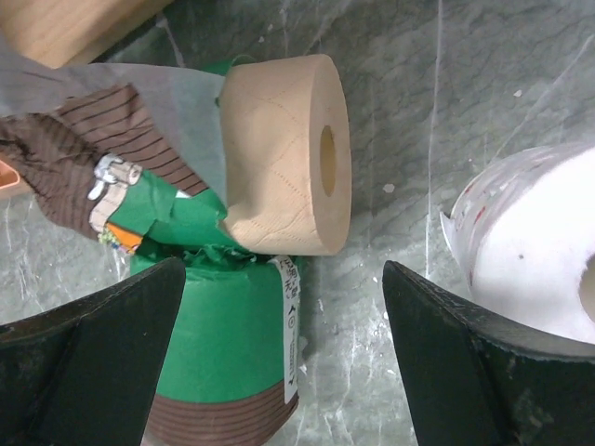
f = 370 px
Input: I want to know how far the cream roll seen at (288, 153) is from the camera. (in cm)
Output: Roughly 16.9 cm.
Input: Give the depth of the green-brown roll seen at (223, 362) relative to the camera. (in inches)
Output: Roughly 8.2 in.
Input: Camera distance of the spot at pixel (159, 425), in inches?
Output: Roughly 8.7 in.
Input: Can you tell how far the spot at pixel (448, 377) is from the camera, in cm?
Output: Roughly 8.3 cm.
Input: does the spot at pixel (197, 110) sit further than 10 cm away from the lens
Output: Yes.
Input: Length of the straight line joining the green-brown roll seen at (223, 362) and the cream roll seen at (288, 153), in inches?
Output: Roughly 4.9 in.
